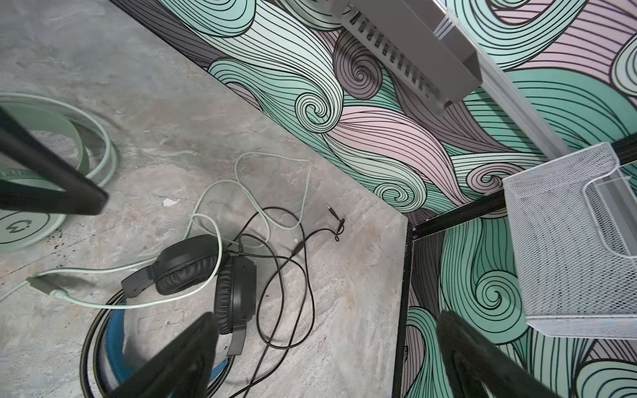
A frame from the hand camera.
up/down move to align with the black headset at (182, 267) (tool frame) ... down: 5.0 inches
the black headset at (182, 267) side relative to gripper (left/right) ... left
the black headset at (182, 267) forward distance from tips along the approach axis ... 6.5 inches
